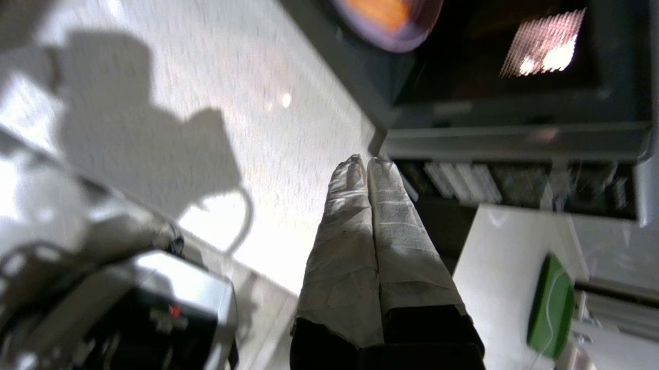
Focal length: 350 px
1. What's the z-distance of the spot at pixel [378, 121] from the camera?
About 42.4 centimetres
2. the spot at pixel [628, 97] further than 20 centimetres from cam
Yes
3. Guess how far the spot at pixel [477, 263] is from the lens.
About 71.4 centimetres
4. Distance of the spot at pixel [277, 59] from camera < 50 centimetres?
Yes
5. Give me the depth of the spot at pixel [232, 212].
About 33.3 centimetres
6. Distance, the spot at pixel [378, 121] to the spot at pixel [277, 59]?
About 14.0 centimetres
